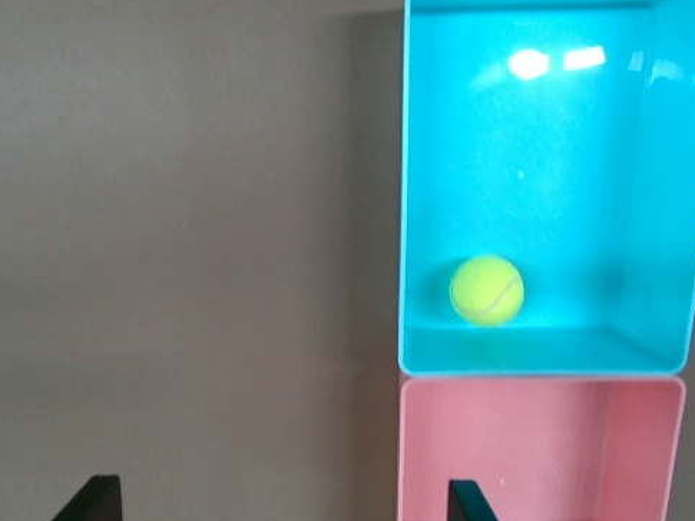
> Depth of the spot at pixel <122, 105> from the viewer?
51.2 cm.
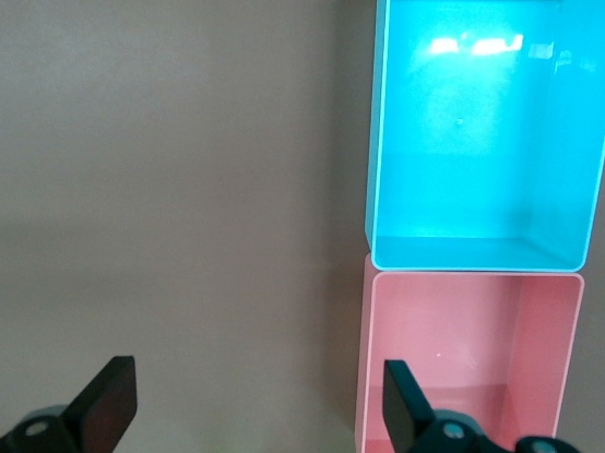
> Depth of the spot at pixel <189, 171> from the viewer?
53.4 cm.
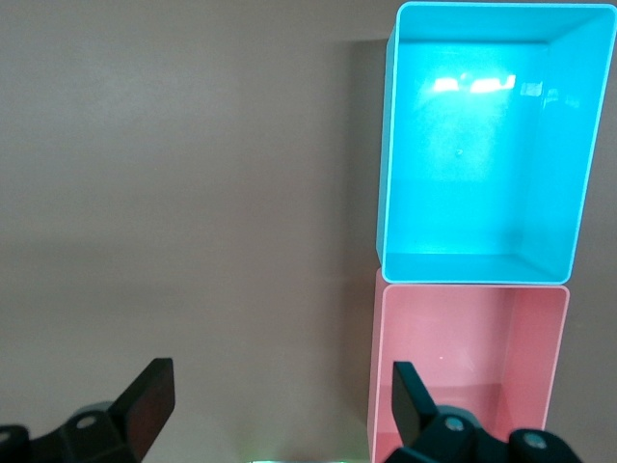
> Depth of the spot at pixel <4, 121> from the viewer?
51.4 cm.
